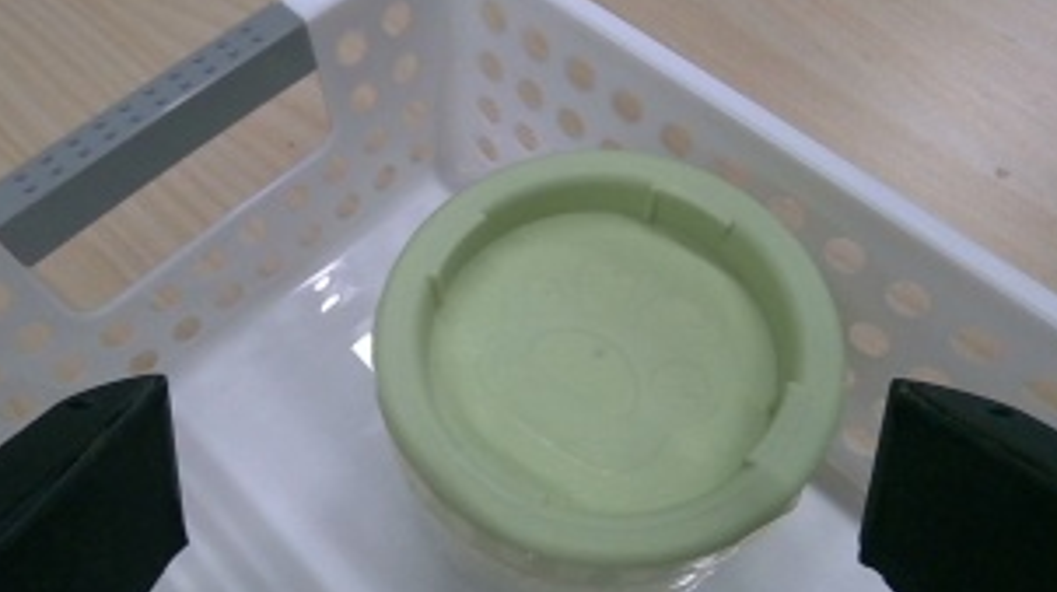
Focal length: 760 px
> left or right: which way does the green lid go to reach the grey handle?
left
> From this view, does the green lid appear narrower than 12 cm?
yes
> in the photo, does the grey handle have to go down or up to get to the green lid?
down
